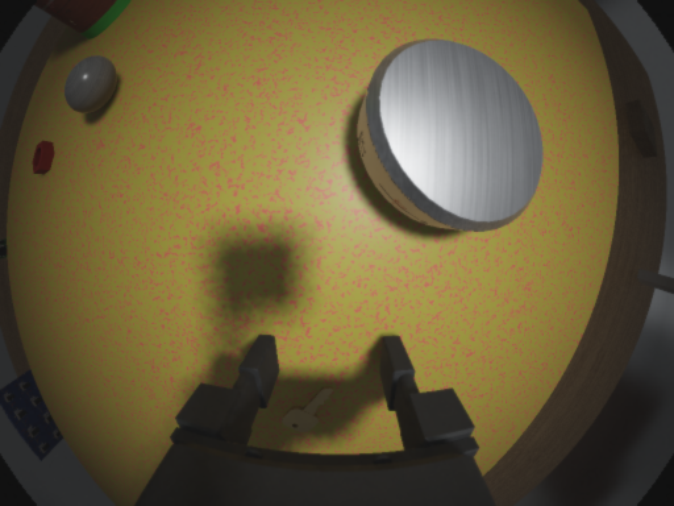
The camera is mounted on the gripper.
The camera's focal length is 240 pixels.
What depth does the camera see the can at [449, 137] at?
0.072 m.

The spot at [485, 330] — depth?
Roughly 0.123 m from the viewpoint.

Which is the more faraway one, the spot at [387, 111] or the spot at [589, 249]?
The spot at [589, 249].

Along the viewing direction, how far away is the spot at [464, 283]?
The spot at [464, 283] sits about 0.118 m away.

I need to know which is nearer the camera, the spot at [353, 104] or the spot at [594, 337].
I'd say the spot at [353, 104].

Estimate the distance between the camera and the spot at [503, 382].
It's 0.132 m away.

